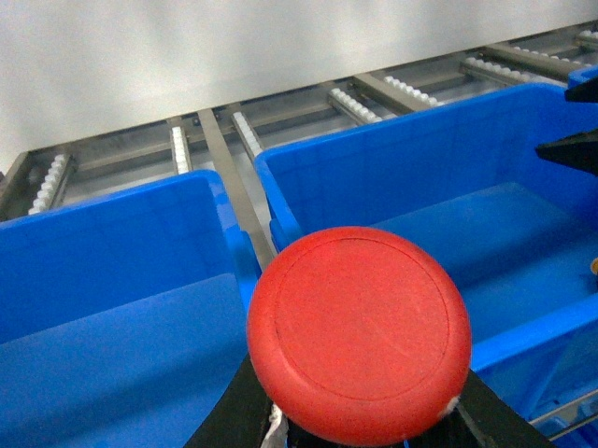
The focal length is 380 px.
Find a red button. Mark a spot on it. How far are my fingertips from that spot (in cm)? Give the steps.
Where the fingertips would meet: at (337, 316), depth ≈ 10.0 cm
Red button: at (360, 337), depth ≈ 6.1 cm
Ahead = object depth − fingertip depth = 6.1 − 10.0 = -3.9 cm
Right of the fingertips ≈ 0.0 cm
Down from the fingertips ≈ -0.5 cm
Straight-line distance = √(ahead² + right² + down²) = √((-3.9)² + 0.0² + (-0.5)²) = 3.9 cm
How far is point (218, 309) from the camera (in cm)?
46.8
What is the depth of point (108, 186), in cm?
101.1
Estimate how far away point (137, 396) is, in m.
0.402
